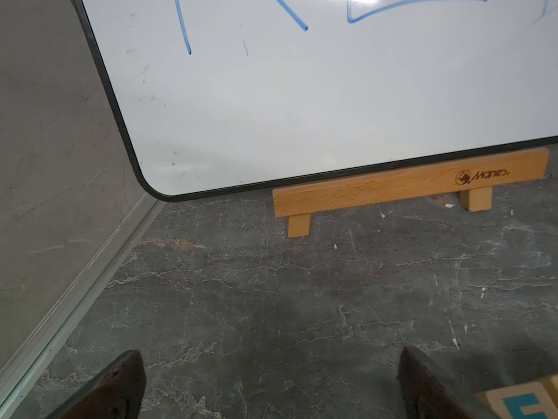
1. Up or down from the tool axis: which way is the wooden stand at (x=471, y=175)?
Up.
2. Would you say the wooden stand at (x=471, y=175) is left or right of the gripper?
right
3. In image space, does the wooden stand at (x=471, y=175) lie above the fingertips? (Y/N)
Y.
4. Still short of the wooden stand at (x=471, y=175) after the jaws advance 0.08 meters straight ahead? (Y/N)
Y.
